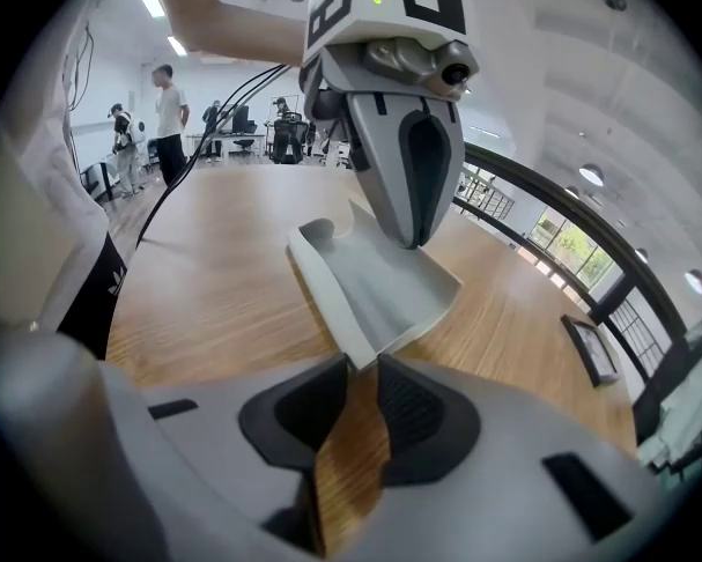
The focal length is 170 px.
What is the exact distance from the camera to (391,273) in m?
0.18

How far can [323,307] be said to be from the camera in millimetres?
139

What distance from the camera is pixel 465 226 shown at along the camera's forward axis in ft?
1.50

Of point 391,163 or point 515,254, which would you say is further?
point 515,254

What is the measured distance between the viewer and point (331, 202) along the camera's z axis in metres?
0.33

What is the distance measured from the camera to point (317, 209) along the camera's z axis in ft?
0.95

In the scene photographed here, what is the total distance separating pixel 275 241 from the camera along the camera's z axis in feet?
0.66

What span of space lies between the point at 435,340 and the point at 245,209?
31.4 centimetres

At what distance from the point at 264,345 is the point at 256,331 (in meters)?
0.01

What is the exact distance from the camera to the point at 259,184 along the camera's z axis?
339mm

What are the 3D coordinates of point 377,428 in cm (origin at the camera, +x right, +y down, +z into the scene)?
(1.5, 9.3, 9.1)

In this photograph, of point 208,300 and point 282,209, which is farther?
point 282,209

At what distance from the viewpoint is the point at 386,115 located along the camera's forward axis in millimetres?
75

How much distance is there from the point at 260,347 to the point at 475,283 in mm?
283

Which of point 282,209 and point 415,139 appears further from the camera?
point 282,209

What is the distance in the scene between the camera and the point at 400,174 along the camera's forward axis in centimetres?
9.4

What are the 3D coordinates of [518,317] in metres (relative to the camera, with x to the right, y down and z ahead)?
(0.246, 0.058, 0.191)

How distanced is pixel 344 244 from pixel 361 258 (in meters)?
0.03

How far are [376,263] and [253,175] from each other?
43.4cm

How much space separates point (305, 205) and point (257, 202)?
86 millimetres

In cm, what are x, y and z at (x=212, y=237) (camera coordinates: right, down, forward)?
(-17.4, -5.1, 18.2)

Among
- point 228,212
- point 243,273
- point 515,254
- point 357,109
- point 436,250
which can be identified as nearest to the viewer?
point 357,109

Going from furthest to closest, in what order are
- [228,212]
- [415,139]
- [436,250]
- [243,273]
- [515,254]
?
[515,254]
[436,250]
[228,212]
[243,273]
[415,139]
